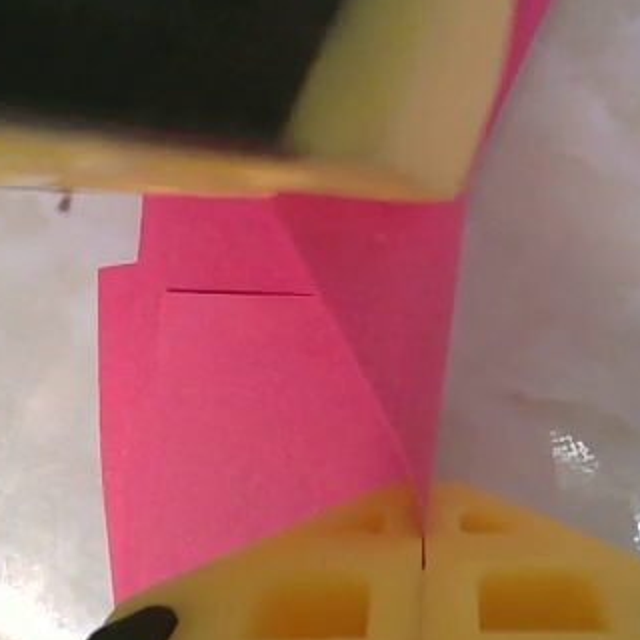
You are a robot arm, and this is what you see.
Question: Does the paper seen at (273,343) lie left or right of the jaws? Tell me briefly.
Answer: Left.

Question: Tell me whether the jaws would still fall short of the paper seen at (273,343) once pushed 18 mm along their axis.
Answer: Yes

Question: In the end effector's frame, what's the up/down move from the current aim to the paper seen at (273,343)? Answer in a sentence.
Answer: I'd say 2 mm up.

